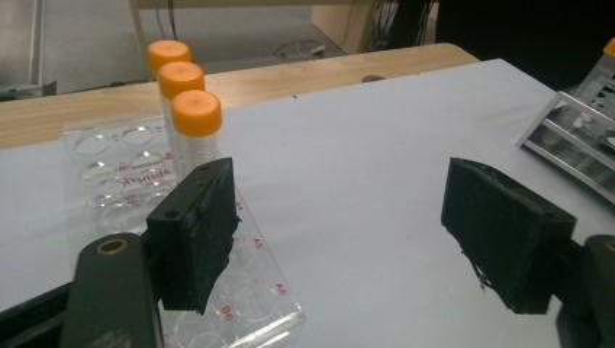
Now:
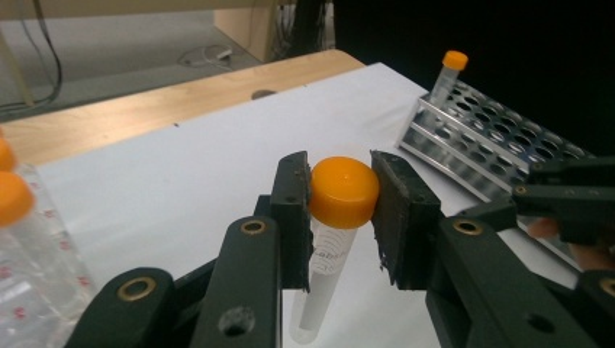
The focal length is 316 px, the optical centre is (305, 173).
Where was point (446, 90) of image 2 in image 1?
[599, 84]
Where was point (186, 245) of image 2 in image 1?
[303, 205]
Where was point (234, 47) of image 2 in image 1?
[328, 43]
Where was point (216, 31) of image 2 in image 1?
[313, 27]
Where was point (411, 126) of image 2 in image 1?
[543, 123]
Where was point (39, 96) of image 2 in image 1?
hidden
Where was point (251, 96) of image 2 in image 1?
[362, 79]
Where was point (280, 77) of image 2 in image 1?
[390, 65]
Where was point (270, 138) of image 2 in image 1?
[383, 119]
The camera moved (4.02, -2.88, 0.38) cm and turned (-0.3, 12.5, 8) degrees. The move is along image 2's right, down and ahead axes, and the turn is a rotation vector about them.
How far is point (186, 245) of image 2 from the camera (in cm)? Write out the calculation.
Same point in image 1: (303, 205)
Lens distortion: small
Corrected for the turn = (303, 205) rotated by (0.3, -12.5, -8) degrees = (238, 209)
Disparity in x = 238 − 186 = 52 px
Pixels from centre = 238 − 305 = -67 px
Depth = (focal length × move right − pixels from centre × move ahead) / disparity = (316 × 4.02 − (-67) × 0.38) / 52 = (1270.32 − (-25.46)) / 52 = 1295.78 / 52 = 24.9 cm
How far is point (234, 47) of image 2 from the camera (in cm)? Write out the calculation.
Same point in image 1: (328, 43)
Lens distortion: small
Corrected for the turn = (328, 43) rotated by (0.3, -12.5, -8) degrees = (240, 42)
Disparity in x = 240 − 234 = 6 px, too small to triangulate
Depth ≈ 200.2 cm
